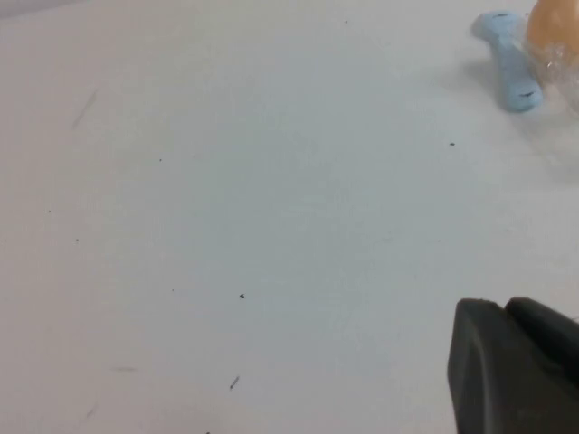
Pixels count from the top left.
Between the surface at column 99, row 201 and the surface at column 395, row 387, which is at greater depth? the surface at column 99, row 201
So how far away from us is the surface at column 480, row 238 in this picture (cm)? 29.3 centimetres
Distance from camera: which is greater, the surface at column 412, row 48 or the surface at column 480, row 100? the surface at column 412, row 48
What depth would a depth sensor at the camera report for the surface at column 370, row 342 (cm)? 26.0 centimetres
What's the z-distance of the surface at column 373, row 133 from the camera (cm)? 38.2 centimetres
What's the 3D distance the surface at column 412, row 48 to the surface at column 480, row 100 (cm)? 9.9 centimetres
